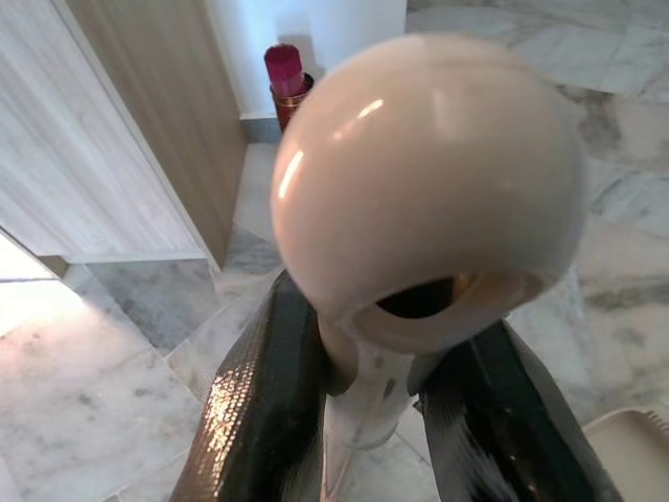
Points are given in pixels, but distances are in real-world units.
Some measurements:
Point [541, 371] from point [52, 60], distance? Looks like 26.2 in.
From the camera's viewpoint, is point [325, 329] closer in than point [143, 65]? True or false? true
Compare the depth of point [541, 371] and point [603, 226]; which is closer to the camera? Point [541, 371] is nearer.
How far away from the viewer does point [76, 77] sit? Close to 21.6 in.
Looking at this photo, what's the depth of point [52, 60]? Roughly 20.8 in from the viewpoint.
